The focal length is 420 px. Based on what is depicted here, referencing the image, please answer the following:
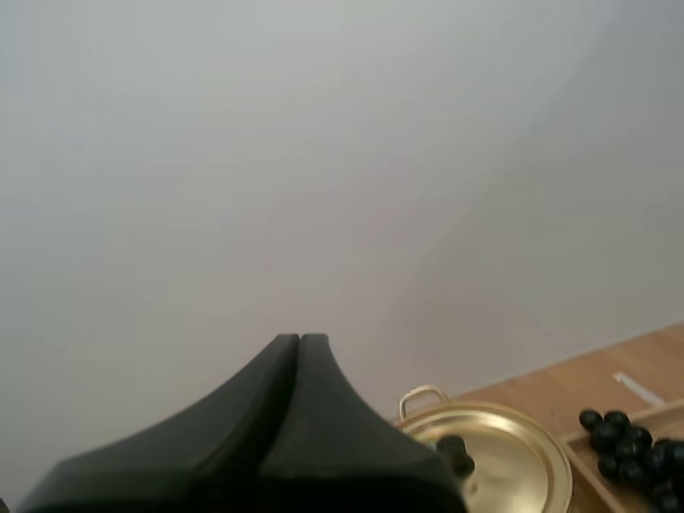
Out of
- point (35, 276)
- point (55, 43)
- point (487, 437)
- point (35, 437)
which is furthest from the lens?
point (35, 437)

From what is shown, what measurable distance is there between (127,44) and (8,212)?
0.733 feet

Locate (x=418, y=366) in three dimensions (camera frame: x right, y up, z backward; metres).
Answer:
(0.090, -0.145, -0.544)

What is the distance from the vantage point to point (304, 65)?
0.443 m

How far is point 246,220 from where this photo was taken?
0.478 metres

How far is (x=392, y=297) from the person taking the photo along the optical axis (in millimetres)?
519

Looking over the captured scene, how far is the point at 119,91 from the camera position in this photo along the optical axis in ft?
1.404

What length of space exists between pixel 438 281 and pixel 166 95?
0.374 m

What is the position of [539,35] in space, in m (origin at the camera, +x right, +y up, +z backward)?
(0.212, 0.247, -0.462)

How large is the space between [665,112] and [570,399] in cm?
36.2

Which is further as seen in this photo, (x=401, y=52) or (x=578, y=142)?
(x=578, y=142)

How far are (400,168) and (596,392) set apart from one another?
1.144 ft

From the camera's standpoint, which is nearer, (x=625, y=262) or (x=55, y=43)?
(x=55, y=43)

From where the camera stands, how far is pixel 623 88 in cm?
48.4

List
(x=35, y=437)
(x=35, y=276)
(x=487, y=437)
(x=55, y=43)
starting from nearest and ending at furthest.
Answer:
(x=487, y=437)
(x=55, y=43)
(x=35, y=276)
(x=35, y=437)

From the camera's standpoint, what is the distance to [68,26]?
16.04 inches

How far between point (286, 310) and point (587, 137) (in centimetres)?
41.8

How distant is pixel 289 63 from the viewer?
1.447 ft

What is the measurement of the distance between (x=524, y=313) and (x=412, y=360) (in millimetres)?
158

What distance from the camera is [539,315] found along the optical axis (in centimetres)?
54.2

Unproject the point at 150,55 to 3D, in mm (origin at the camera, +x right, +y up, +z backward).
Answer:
(-205, 206, -423)

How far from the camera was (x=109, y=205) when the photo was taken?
0.456m

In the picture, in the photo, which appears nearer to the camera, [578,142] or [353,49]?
[353,49]
